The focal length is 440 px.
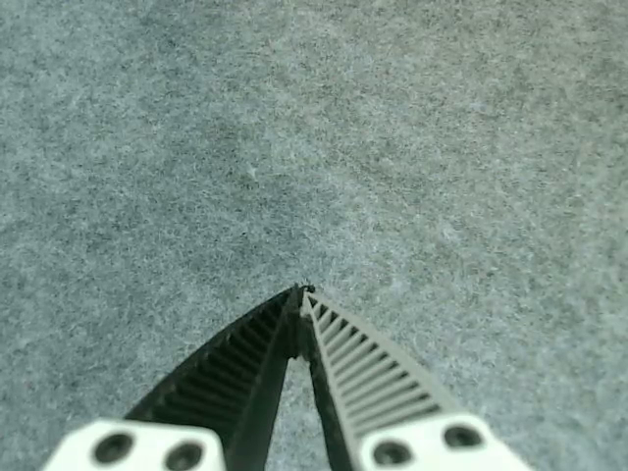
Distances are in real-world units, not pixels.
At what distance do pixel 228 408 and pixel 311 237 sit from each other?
106 millimetres

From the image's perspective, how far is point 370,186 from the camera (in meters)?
0.193

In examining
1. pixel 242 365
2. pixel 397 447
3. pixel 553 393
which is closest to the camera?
pixel 397 447

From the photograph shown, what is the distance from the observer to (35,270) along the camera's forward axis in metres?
0.181

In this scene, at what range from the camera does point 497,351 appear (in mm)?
174

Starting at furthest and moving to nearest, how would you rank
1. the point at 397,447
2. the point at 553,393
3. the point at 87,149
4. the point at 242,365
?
the point at 87,149, the point at 553,393, the point at 242,365, the point at 397,447

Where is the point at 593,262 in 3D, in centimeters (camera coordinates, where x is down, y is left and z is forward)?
(1.2, -11.6, 18.5)

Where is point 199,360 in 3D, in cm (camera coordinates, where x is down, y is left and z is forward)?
(2.8, 2.5, 9.8)

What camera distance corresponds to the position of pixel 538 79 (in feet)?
0.689

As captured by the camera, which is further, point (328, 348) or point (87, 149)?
point (87, 149)

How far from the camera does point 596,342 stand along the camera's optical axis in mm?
176

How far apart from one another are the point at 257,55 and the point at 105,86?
0.072 m

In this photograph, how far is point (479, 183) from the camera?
0.637 ft

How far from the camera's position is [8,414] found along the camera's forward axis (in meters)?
0.166

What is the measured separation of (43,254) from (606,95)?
261mm

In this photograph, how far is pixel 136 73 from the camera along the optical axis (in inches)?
8.19

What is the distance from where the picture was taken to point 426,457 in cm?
7.1

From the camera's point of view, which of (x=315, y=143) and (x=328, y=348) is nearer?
(x=328, y=348)

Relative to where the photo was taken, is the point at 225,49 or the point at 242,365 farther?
the point at 225,49

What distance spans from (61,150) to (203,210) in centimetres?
7.0

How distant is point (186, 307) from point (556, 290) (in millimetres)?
150

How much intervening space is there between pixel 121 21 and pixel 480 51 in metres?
0.175

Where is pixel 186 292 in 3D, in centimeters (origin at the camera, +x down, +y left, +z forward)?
(2.4, 5.1, 17.9)
